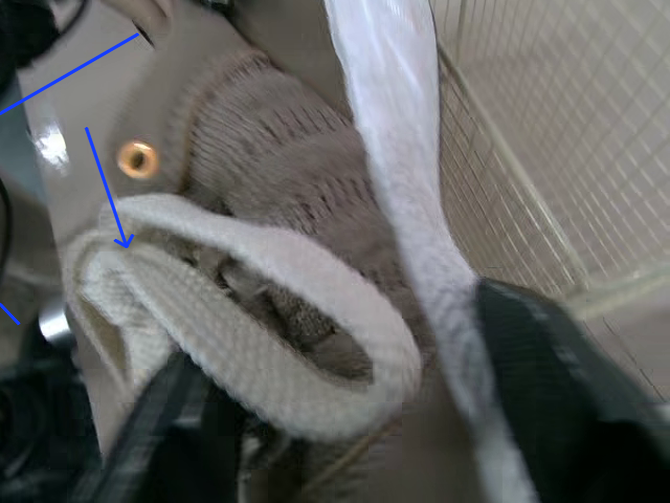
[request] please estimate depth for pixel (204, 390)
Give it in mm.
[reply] 62 mm.
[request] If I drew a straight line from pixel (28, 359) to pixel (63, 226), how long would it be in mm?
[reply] 119 mm.
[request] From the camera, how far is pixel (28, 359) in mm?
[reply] 357 mm.
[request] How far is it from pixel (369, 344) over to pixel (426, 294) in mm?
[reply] 35 mm.
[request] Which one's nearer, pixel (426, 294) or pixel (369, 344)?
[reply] Pixel (369, 344).
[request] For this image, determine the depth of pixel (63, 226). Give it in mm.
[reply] 372 mm.
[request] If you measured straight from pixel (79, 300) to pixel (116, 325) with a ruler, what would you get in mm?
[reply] 12 mm.
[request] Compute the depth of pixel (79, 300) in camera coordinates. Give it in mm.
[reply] 95 mm.
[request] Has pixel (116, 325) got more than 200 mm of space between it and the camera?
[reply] No.
